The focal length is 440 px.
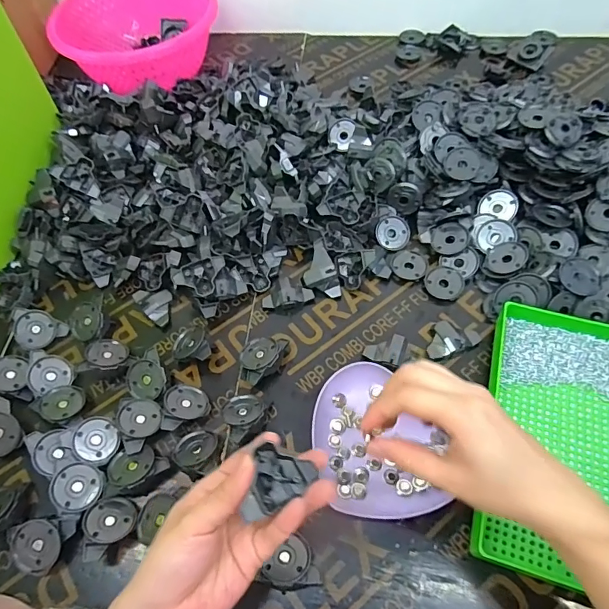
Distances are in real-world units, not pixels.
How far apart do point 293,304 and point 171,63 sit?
437mm

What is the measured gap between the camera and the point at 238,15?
2.604 ft

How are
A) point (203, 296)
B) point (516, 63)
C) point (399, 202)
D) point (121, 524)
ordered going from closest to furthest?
point (121, 524), point (203, 296), point (399, 202), point (516, 63)

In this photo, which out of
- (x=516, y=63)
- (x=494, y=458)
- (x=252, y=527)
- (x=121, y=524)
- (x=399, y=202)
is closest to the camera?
(x=494, y=458)

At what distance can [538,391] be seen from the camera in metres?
0.439

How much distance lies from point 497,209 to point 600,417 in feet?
0.838

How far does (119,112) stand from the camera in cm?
60.6

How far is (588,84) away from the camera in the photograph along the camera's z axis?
69.9cm

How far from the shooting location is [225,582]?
284 mm

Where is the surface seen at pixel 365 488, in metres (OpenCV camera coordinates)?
(0.055, 0.168, 0.401)

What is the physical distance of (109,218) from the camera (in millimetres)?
557

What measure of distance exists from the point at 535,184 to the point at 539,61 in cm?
32.3

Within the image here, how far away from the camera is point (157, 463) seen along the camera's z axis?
40.2cm

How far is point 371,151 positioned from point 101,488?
1.571 feet

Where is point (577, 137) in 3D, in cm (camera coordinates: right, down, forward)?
(30.9, -19.0, 52.1)

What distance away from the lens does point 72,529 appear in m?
0.372

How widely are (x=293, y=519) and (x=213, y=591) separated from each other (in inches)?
2.73

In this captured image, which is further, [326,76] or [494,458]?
[326,76]

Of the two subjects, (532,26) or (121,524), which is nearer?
(121,524)

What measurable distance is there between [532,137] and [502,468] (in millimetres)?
425

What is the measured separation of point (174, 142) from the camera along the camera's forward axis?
61.5 cm

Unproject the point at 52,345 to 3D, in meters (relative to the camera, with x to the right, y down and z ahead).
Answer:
(-0.284, 0.046, 0.482)

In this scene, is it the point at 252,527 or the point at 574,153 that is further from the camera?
the point at 574,153
